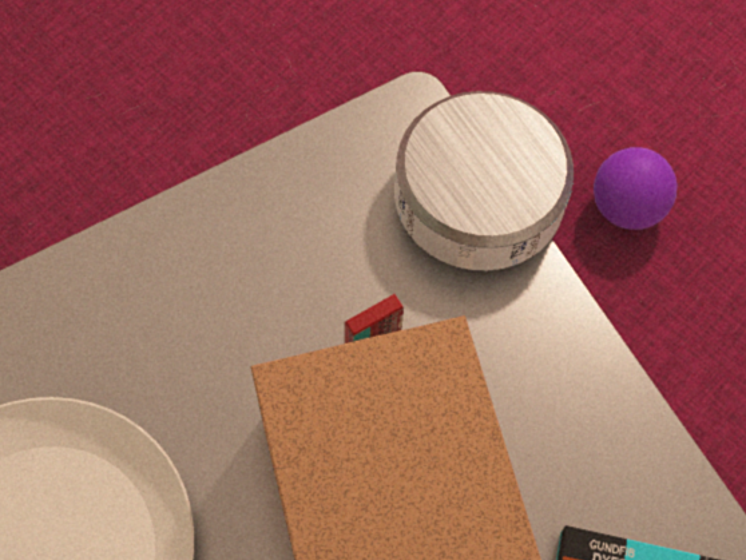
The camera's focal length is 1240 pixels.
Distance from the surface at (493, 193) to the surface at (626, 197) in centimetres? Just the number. 6.3
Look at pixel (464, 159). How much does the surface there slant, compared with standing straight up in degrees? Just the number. 90
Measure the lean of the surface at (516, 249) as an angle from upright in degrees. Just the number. 1
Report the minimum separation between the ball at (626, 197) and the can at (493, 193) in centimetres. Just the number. 1.2
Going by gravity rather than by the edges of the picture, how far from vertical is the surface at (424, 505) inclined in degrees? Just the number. 90
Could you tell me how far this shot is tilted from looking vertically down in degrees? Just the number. 24
